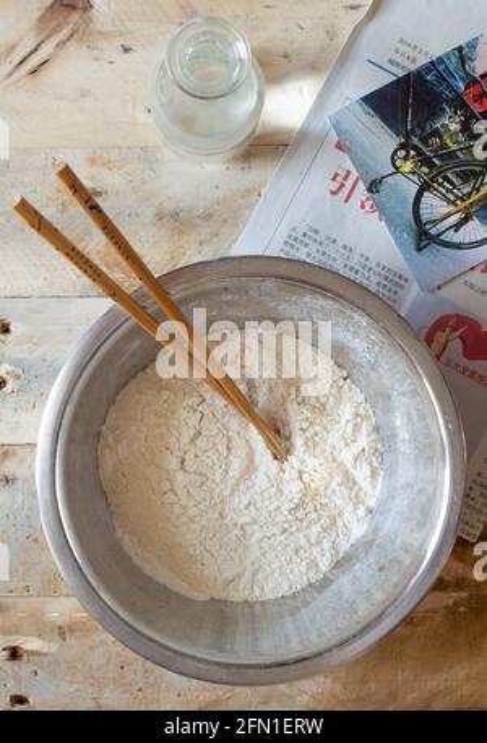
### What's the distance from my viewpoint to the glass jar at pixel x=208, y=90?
1070 millimetres

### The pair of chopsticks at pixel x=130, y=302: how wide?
26 millimetres

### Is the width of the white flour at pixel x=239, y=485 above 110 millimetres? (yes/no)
yes

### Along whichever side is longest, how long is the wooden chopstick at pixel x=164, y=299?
219 millimetres

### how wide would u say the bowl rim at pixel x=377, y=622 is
276 millimetres

